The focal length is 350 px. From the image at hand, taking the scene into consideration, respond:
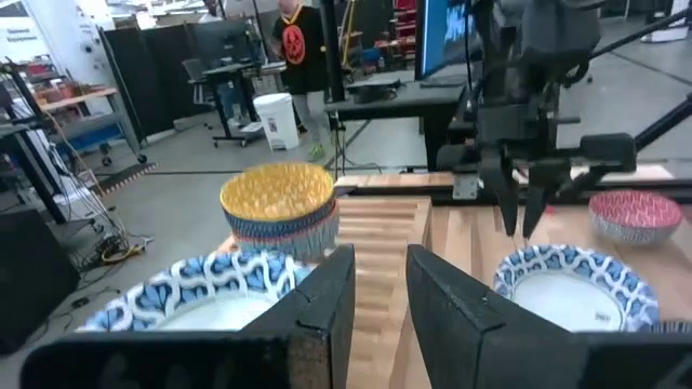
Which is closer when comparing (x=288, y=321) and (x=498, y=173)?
(x=288, y=321)

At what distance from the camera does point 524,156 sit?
358mm

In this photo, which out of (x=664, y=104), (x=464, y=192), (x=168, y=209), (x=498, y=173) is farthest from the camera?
(x=664, y=104)

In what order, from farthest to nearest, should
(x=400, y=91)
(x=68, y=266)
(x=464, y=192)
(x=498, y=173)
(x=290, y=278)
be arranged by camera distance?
(x=68, y=266)
(x=400, y=91)
(x=464, y=192)
(x=498, y=173)
(x=290, y=278)

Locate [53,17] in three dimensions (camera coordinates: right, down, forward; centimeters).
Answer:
(-354.1, -215.9, 415.6)

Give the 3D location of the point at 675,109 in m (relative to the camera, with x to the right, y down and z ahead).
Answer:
(0.560, -0.152, 0.595)

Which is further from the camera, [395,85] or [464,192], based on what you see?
[395,85]

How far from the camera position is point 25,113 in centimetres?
271.0

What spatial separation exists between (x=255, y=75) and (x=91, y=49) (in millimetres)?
2347

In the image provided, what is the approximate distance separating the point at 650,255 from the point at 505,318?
0.66 m

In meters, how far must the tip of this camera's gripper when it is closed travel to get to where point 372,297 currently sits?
0.23

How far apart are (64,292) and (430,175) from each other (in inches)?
94.14

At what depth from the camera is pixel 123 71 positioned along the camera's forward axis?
4459 mm

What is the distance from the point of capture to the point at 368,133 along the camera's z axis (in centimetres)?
386.6

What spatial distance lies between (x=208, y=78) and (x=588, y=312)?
14.011ft

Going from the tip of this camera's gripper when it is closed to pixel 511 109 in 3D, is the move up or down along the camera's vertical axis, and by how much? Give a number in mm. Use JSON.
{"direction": "up", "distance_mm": 107}

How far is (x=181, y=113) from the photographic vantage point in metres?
5.19

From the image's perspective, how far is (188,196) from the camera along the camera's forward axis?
321.7 cm

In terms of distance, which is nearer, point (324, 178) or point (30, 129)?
point (324, 178)

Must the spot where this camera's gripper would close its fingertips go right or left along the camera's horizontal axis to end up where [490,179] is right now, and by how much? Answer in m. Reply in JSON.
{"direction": "right", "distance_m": 0.140}

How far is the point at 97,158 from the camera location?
14.596 feet

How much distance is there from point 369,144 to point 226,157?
5.631ft

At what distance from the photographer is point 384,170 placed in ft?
9.64

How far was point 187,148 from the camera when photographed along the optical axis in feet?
15.37

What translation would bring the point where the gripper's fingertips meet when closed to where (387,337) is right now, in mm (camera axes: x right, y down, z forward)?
(21, 94, 174)

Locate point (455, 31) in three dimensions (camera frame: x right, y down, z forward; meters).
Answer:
(0.324, -0.505, 1.058)

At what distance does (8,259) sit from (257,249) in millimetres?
2332
